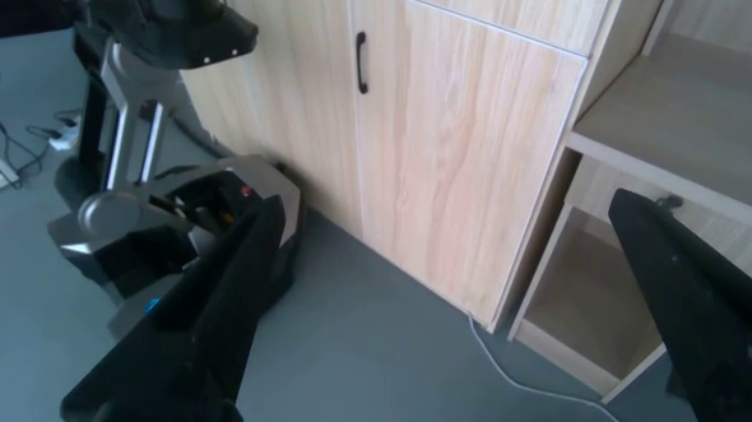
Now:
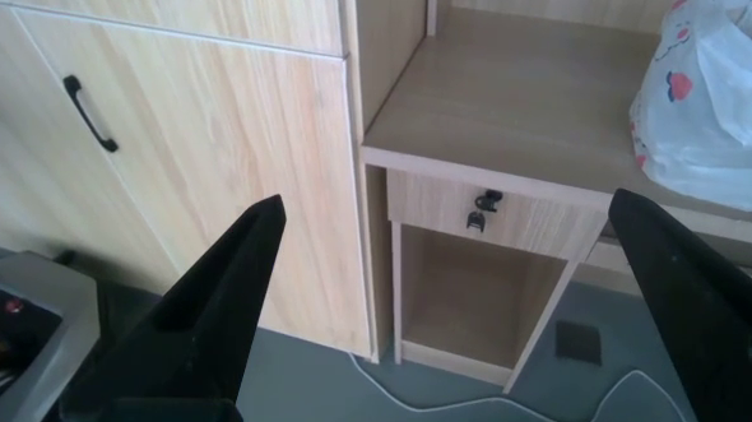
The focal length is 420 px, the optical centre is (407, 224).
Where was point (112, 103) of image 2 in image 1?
[381, 57]
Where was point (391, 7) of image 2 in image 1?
[631, 24]
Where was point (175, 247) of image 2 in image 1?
[369, 180]
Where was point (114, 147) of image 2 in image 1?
[365, 90]
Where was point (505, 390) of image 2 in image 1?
[604, 400]
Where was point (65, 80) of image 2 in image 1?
[357, 34]
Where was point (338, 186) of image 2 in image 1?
[534, 161]
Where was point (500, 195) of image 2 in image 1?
[681, 202]
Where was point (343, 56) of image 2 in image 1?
[587, 57]
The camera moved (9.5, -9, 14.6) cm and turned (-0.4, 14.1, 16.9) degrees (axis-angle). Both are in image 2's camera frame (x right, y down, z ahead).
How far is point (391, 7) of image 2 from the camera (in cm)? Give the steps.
In image 1: (631, 24)
Lens distortion: small
Without the rotation = (631, 24) rotated by (0.4, -14.1, -16.9) degrees = (453, -2)
Disparity in x = 453 - 391 = 62 px
Pixels from centre = 453 - 407 = 46 px
Depth = (focal length * move right - pixels from centre * move ahead) / disparity = (420 * 9.5 - 46 * 14.6) / 62 = (3990 - 671.6) / 62 = 3318.4 / 62 = 53.5 cm
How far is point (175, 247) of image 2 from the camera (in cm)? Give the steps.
In image 1: (369, 180)
Lens distortion: small
Without the rotation = (369, 180) rotated by (0.4, -14.1, -16.9) degrees = (249, 204)
Disparity in x = 249 - 175 = 74 px
Pixels from centre = 249 - 407 = -158 px
Depth = (focal length * move right - pixels from centre * move ahead) / disparity = (420 * 9.5 - (-158) * 14.6) / 74 = (3990 - (-2306.8)) / 74 = 6296.8 / 74 = 85.1 cm
